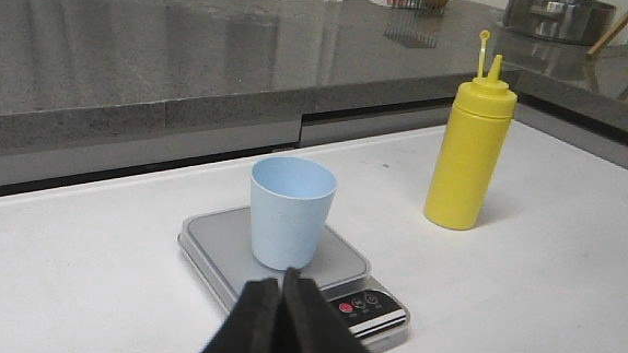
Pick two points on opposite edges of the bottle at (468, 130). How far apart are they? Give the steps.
Physical size ≈ 6.2 cm
Opposite edges: (447, 123), (504, 142)
Apparent size = √((504 − 447)² + (142 − 123)²) = 60 px
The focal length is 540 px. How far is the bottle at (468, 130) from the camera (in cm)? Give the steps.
Depth = focal length × physical size / apparent size = 540 × 6.2 / 60 = 55.8 cm
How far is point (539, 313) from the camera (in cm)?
52.0
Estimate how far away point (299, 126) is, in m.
0.779
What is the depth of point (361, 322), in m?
0.450
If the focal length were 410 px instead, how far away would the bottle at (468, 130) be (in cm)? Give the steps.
Depth = focal length × physical size / apparent size = 410 × 6.2 / 60 = 42.4 cm
